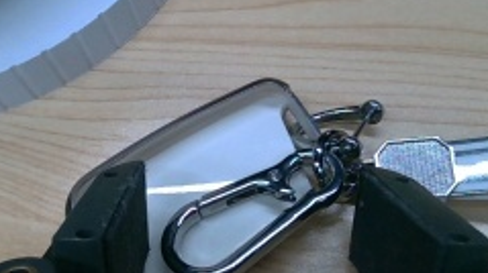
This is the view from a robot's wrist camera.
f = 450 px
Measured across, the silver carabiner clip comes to 0.02 meters.
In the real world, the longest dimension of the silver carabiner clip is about 0.04 meters.
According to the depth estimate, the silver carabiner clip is 0.11 meters from the camera.
